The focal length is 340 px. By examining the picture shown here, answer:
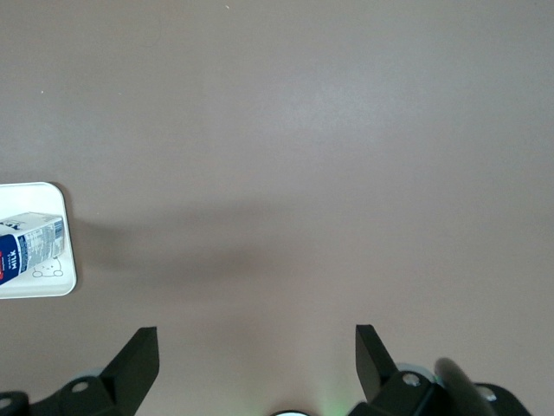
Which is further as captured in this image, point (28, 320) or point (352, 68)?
point (28, 320)

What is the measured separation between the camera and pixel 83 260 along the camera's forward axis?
0.642 metres

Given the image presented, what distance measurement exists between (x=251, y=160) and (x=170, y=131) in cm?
15.4

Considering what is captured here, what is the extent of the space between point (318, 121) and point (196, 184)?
0.810 ft

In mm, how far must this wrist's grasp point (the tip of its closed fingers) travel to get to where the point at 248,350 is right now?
555

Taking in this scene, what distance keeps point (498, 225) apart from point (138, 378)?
0.675 m

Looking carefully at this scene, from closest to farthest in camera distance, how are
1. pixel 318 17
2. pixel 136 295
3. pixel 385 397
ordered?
pixel 385 397 → pixel 318 17 → pixel 136 295

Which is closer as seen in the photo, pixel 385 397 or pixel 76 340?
pixel 385 397

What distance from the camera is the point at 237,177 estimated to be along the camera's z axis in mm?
610

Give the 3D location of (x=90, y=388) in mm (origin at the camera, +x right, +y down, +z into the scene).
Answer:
(-58, 55, 102)

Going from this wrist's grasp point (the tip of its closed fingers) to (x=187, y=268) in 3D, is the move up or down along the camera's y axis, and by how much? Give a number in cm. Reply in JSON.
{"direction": "down", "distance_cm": 5.3}

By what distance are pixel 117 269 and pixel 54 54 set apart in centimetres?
40.1

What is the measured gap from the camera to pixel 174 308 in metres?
0.656

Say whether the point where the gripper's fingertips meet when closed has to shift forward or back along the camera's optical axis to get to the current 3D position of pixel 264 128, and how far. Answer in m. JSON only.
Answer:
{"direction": "forward", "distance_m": 0.431}

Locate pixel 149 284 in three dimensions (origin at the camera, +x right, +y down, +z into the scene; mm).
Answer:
(-252, 146, 649)

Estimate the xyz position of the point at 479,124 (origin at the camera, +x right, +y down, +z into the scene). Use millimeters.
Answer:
(354, -150, 588)

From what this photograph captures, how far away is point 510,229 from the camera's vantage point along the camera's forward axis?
62.0 cm

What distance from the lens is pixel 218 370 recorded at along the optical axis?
67.9 cm

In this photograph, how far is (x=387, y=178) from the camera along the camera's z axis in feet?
1.991

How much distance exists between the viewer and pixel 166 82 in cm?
58.4

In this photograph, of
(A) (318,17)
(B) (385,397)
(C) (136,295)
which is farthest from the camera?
(C) (136,295)

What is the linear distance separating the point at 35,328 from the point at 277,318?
0.490 metres

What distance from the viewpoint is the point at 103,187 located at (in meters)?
0.617

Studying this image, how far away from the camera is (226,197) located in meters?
0.617

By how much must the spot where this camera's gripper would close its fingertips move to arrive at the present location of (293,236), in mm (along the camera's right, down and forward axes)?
(39, -10, 464)

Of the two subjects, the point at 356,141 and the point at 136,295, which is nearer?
the point at 356,141

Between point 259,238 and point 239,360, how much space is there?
25.9 centimetres
